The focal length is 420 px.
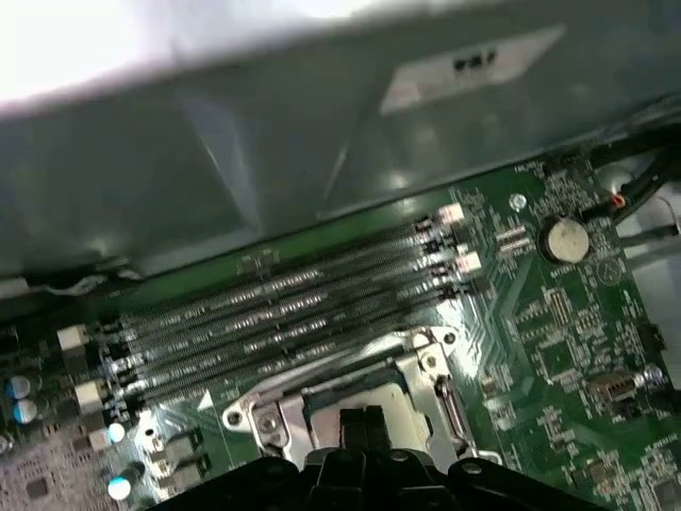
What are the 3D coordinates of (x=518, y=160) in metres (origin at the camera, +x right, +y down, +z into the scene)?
(0.081, -0.045, 0.190)

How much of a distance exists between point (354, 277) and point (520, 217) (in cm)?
8.2

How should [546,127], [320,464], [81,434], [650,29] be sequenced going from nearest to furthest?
[650,29], [320,464], [546,127], [81,434]

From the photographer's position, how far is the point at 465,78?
7.5 centimetres

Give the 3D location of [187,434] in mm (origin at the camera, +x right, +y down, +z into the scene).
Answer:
(-57, 66, 159)

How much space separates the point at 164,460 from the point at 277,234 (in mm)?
97

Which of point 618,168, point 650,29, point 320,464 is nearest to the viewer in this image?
point 650,29

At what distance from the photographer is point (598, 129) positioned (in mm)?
174

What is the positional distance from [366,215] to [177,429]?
11.4cm

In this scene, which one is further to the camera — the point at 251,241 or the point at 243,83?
the point at 251,241

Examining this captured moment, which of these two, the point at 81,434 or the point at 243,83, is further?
the point at 81,434

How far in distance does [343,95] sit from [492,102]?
4.3cm

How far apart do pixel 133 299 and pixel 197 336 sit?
1.13 inches

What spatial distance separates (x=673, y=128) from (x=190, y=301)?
0.258 metres

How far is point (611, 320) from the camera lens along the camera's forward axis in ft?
0.633

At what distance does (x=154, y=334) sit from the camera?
0.163m

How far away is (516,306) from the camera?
187mm

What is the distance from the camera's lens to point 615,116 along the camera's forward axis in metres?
0.155

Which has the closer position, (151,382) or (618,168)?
(151,382)

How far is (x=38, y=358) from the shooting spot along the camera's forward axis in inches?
6.25

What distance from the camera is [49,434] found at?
156mm

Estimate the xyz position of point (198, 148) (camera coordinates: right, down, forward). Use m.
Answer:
(-0.024, -0.019, 0.072)

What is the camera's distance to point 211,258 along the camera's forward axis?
6.70 inches
